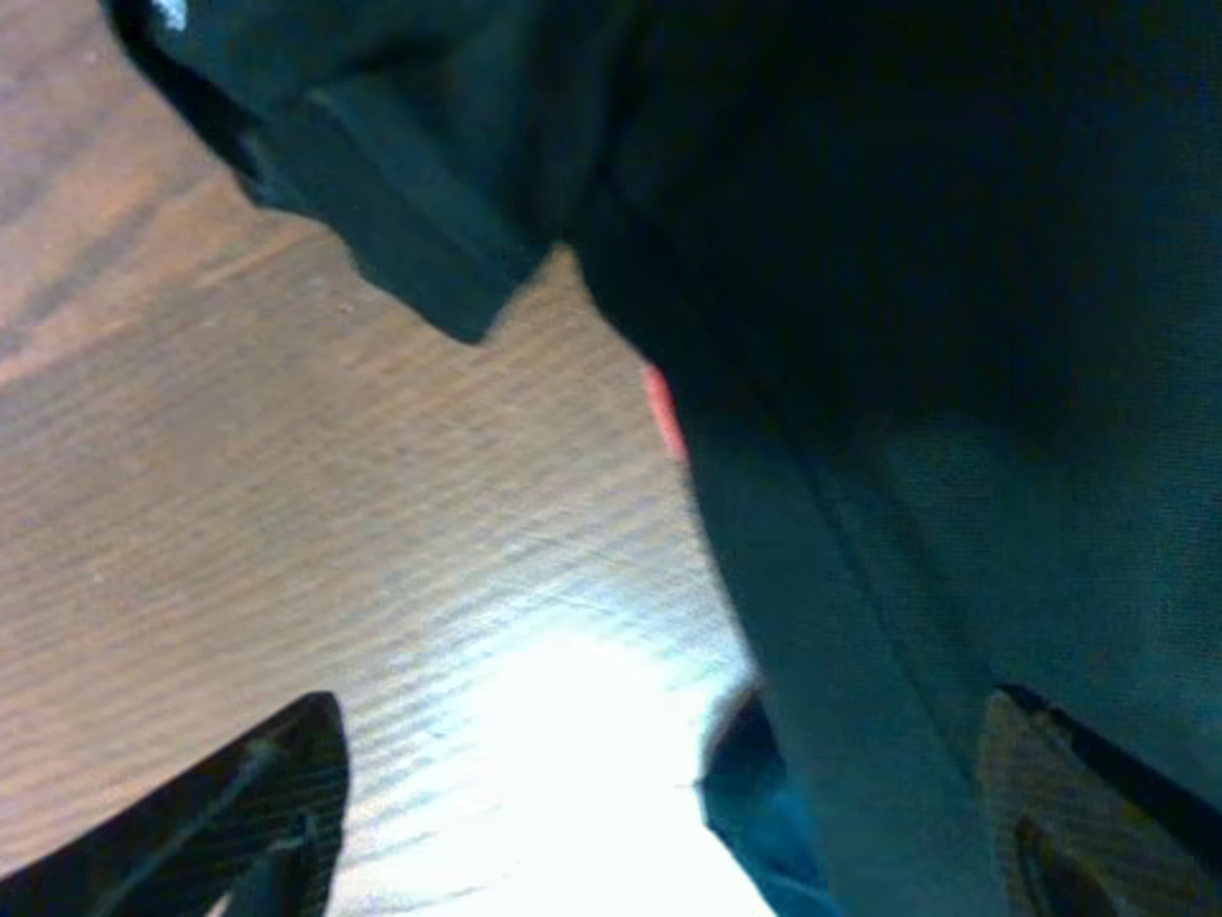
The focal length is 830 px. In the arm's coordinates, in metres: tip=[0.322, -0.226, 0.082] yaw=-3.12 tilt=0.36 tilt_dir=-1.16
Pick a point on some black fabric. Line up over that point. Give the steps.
Black fabric: pixel (1006, 424)
Spot straight below the gripper: (715, 568)
Offset right in the image ≈ 0.056 m
Offset up in the image ≈ 0.035 m
Image right, in the arm's axes = (cos(yaw), sin(yaw)) = (cos(-3.12), sin(-3.12)) = (-1.000, -0.022)
Image up, in the arm's axes = (-sin(yaw), cos(yaw)) = (0.022, -1.000)
Move = offset right × image right + offset up × image up = 0.056 × (-1.000, -0.022) + 0.035 × (0.022, -1.000) = (-0.055, -0.036) m
Target = tip + move = (0.322, -0.226) + (-0.055, -0.036) = (0.267, -0.262) m
Distance to move = √((-0.055)² + (-0.036)²) = 0.066 m
Lined up before the move (within 0.02 m)? 0.066 ≥ 0.02, so no
